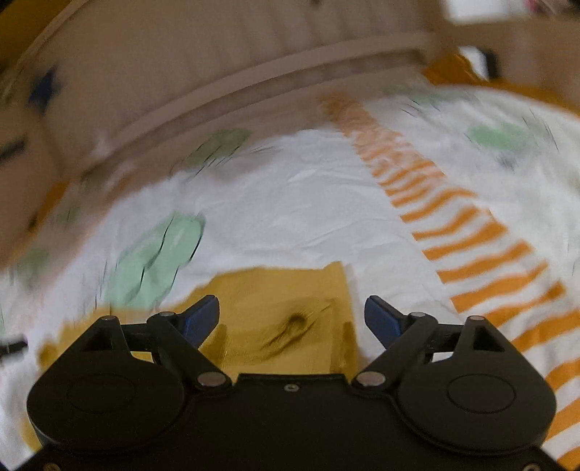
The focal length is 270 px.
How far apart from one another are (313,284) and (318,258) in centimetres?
4.5

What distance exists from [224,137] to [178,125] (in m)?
0.29

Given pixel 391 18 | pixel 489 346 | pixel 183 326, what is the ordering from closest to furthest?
pixel 489 346, pixel 183 326, pixel 391 18

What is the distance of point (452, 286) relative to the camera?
0.598 feet

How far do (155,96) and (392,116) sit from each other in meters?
0.93

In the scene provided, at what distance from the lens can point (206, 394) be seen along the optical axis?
0.171 feet

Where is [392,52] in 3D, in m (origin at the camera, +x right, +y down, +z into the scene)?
(0.380, -0.716, 0.804)

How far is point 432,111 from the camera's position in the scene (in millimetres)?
485

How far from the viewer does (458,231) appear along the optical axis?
223 millimetres

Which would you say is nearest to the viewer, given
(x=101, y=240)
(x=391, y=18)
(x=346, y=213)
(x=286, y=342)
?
(x=286, y=342)

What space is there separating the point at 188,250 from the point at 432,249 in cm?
31.6

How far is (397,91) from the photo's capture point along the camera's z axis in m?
0.68

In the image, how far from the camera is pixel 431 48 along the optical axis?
2.445 feet

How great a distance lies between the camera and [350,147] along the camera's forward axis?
49.0 centimetres

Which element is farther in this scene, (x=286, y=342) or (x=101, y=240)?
(x=101, y=240)

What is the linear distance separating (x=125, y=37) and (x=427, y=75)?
121.4cm

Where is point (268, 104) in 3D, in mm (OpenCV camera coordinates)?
(-91, -508, 923)

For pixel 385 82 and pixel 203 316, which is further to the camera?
pixel 385 82

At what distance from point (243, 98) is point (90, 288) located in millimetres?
847

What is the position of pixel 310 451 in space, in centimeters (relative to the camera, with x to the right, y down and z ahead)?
(0.3, 3.8, 3.8)

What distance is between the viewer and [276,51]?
0.84m

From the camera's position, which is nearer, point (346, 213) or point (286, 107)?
point (346, 213)

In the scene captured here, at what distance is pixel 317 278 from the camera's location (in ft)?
0.76
